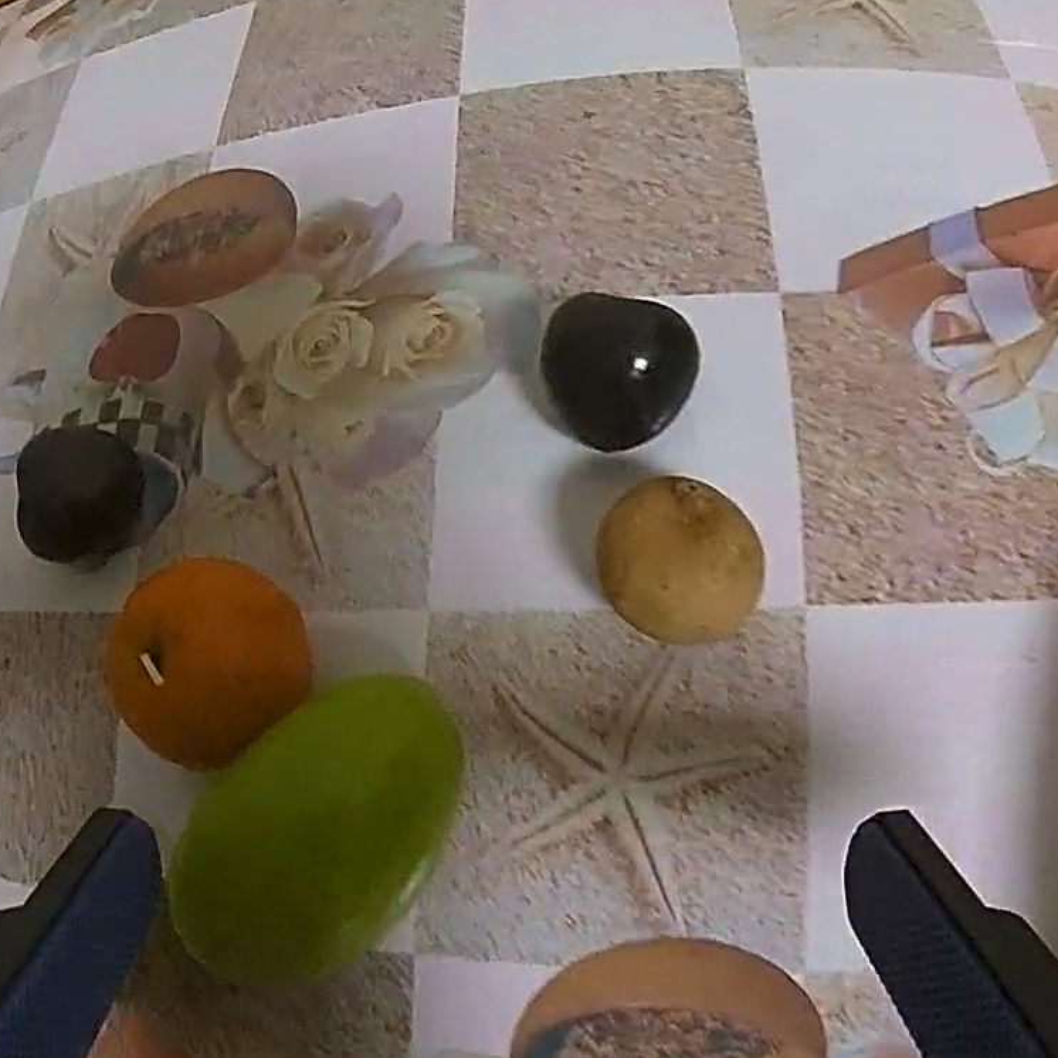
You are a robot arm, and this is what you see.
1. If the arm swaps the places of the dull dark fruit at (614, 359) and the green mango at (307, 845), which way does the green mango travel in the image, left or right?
right
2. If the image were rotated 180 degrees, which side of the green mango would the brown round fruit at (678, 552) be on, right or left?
left
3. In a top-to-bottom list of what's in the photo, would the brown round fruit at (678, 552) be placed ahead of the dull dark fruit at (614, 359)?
no
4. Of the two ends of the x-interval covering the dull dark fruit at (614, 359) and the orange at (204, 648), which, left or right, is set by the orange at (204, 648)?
left
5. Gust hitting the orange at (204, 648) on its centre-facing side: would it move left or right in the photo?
left
